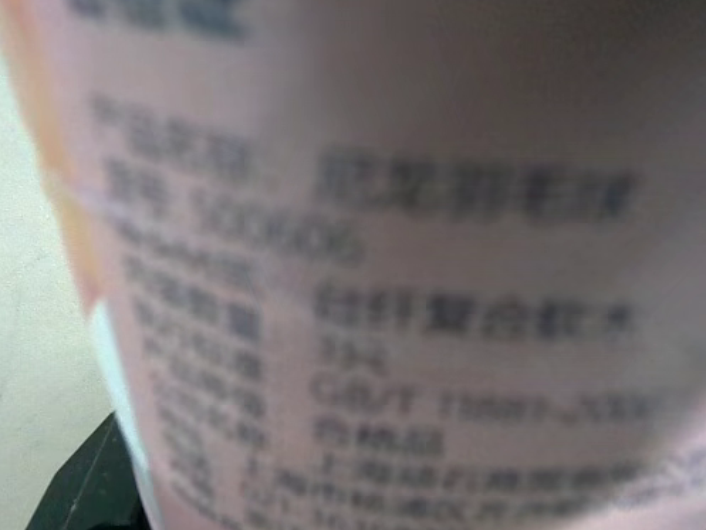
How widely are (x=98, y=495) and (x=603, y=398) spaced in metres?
0.055

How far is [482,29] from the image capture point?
0.035 metres

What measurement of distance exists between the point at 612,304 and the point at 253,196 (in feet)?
0.091

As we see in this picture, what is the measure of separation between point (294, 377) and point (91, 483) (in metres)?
0.036

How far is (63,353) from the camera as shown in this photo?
0.107 meters

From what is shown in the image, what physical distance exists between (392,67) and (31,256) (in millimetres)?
104

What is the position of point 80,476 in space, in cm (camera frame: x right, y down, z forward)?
(-3.3, 2.5, 6.5)

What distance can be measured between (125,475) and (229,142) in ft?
0.150

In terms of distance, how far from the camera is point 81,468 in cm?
6.6

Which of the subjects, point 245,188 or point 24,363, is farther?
point 24,363

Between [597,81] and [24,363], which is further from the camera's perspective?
[24,363]

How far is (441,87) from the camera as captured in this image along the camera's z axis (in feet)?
0.121

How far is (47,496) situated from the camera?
6.3cm

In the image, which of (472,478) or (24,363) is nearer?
(472,478)

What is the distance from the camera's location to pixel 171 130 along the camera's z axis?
0.139 feet

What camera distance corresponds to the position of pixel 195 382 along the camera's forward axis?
0.167 feet

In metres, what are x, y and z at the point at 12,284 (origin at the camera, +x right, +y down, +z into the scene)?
(-0.069, 0.004, 0.111)

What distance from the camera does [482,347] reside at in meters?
0.043

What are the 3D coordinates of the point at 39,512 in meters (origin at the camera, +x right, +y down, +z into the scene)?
(-0.036, 0.028, 0.061)

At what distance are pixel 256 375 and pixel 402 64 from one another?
0.027m

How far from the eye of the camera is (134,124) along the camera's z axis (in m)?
0.044
